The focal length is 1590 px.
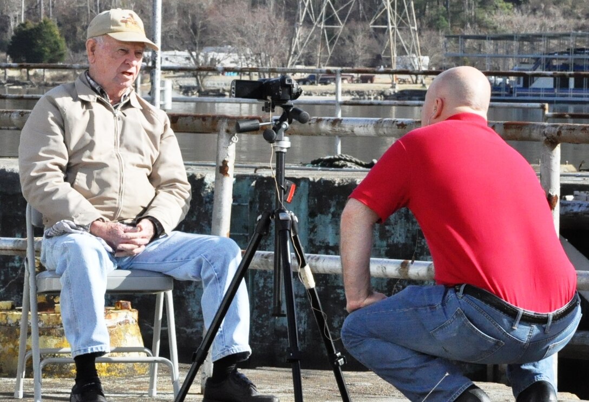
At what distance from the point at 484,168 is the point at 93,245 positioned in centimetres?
164

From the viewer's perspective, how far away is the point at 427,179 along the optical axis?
4.10 m

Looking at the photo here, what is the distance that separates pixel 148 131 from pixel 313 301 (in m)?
1.21

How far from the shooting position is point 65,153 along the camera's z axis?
5.54 metres

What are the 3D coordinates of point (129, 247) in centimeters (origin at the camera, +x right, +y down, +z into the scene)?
(-56, 16, 538)

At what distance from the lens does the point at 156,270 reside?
216 inches

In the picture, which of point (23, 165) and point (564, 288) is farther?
point (23, 165)

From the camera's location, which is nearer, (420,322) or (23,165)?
(420,322)

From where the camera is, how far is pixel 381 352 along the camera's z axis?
4.27 meters

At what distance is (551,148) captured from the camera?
18.4 feet

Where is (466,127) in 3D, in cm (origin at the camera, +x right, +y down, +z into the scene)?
(45, -19, 420)

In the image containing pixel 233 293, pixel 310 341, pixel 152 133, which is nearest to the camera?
pixel 233 293

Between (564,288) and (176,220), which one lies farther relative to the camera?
(176,220)

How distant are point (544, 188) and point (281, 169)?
1.06m

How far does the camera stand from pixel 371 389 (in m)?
6.18

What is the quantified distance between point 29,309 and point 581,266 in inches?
196

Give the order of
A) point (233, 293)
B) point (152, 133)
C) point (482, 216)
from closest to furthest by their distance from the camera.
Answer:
point (482, 216) < point (233, 293) < point (152, 133)

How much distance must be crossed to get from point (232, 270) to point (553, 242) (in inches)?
62.0

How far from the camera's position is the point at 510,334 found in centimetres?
398

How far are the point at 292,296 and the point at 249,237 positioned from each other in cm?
428

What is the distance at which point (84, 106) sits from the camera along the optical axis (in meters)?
5.69

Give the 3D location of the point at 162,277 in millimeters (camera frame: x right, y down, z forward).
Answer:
(-447, 262, 5409)

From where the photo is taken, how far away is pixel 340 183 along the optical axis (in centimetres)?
900
